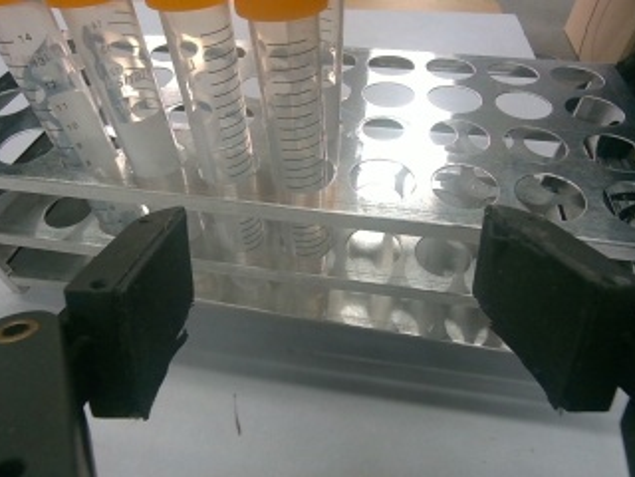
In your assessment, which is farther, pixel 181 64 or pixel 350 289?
pixel 350 289

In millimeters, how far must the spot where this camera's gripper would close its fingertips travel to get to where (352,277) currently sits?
27

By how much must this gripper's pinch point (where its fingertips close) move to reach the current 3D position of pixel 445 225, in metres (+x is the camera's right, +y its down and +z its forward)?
(0.029, -0.010, 0.004)

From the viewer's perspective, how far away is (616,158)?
0.141m

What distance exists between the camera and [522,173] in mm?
127

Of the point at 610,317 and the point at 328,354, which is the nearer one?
the point at 610,317

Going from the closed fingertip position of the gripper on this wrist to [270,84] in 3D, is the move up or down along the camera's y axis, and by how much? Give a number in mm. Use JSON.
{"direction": "up", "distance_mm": 45}

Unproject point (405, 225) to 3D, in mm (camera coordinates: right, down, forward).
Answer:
(24, -4, 119)

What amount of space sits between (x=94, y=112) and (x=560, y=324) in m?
0.134

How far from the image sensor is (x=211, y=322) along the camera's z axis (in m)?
0.180

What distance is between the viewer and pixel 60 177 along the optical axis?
130 mm

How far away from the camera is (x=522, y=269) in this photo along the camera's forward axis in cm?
8.3

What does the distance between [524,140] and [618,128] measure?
0.031 m

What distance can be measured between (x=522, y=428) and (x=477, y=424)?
1.5cm

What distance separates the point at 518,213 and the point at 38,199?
0.169 meters

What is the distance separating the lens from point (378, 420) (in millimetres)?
153

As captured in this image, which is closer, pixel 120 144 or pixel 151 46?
pixel 120 144

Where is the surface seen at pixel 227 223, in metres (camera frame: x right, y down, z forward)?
(-0.029, -0.005, 0.136)

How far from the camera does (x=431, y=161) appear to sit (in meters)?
0.132

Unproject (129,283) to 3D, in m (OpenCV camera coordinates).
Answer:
(-0.031, 0.007, 0.070)

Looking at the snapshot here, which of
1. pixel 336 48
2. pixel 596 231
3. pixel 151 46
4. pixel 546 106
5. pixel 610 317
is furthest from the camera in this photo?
pixel 151 46

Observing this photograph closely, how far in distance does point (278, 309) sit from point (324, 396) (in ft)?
0.119

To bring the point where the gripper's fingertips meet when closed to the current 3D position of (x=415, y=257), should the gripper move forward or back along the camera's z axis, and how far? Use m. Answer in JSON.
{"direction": "forward", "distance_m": 0.030}

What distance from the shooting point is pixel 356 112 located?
150 mm

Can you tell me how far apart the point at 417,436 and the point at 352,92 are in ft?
0.406

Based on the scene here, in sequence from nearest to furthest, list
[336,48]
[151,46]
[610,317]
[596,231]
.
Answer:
1. [610,317]
2. [596,231]
3. [336,48]
4. [151,46]

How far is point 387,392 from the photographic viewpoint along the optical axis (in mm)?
160
